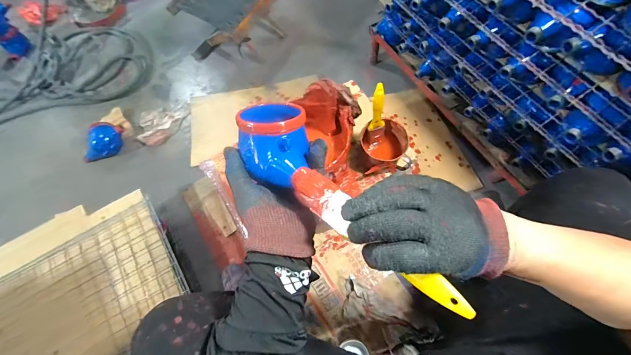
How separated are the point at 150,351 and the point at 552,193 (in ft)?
1.737

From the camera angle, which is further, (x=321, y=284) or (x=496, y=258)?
(x=321, y=284)

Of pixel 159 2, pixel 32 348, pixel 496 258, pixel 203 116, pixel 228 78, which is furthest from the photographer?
pixel 159 2

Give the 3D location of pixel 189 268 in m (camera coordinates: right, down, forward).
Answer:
(-0.347, 0.250, 0.828)

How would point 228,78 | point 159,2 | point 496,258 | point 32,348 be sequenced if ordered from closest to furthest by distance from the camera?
point 496,258 < point 32,348 < point 228,78 < point 159,2

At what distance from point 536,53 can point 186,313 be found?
70.2 centimetres

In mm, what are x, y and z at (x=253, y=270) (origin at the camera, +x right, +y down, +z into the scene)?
(-60, 91, 294)

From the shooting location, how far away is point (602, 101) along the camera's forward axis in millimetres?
518

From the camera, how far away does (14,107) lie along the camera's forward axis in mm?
1042

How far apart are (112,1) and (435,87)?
123.2cm

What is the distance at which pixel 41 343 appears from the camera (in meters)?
0.673

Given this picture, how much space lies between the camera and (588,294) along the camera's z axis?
27.8cm

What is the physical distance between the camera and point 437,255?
8.69 inches

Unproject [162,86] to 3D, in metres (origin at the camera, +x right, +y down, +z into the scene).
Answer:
(-0.542, -0.322, 1.061)

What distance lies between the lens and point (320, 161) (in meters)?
0.340

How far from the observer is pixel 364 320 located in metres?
0.727

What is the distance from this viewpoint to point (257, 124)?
1.082 ft

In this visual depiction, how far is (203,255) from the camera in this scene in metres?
0.844

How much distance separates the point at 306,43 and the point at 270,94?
0.795 feet

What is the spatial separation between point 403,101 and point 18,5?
150.6cm

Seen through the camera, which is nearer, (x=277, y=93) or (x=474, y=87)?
(x=474, y=87)

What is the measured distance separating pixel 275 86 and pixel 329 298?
0.697m

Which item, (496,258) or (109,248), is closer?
(496,258)
